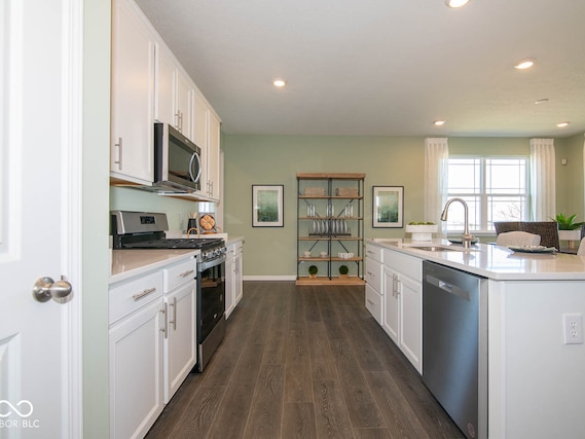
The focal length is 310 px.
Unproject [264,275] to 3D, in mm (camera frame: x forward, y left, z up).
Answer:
(5489, 482, -983)

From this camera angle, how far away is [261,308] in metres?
3.75

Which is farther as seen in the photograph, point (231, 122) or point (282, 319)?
point (231, 122)

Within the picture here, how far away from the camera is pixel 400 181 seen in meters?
5.53

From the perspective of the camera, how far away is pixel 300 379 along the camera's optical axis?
207 centimetres

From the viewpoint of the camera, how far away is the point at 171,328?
173 cm

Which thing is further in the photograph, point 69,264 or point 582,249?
point 582,249

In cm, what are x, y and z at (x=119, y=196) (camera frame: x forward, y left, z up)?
(238, 130, 17)

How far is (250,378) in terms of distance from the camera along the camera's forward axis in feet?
6.89

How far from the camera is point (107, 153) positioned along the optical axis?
1124mm

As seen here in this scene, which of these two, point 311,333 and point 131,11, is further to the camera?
point 311,333

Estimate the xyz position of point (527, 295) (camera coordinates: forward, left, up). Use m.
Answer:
(1.19, -0.94, -0.30)

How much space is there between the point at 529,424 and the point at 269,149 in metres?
4.97

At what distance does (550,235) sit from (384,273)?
8.19 feet

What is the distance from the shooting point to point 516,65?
2903mm

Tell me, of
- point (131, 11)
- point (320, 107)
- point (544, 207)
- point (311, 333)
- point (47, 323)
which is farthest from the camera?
point (544, 207)

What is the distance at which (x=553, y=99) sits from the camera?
3.73m

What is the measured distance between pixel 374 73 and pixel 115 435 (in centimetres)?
339

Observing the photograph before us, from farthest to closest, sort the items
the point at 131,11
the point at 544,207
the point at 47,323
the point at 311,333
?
the point at 544,207
the point at 311,333
the point at 131,11
the point at 47,323

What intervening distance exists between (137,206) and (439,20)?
279 cm

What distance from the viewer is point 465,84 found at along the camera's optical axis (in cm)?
336

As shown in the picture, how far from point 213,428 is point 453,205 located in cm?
538

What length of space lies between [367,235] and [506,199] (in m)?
2.68
